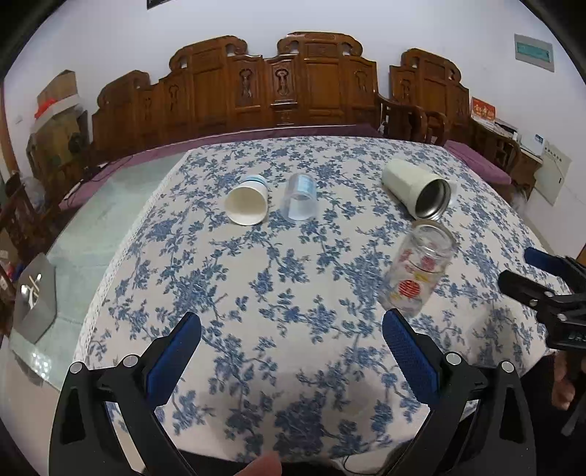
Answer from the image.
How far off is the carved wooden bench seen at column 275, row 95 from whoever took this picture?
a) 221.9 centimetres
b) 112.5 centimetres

b)

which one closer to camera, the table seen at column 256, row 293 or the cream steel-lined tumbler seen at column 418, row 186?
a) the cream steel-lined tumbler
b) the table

b)

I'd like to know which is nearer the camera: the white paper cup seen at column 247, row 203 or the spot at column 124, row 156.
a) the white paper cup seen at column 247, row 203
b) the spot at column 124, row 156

a)

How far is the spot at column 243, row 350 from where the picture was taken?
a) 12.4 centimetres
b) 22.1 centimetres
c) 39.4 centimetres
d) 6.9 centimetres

b)

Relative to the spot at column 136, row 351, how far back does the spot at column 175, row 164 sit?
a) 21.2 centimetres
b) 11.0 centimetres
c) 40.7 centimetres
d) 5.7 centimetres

c)

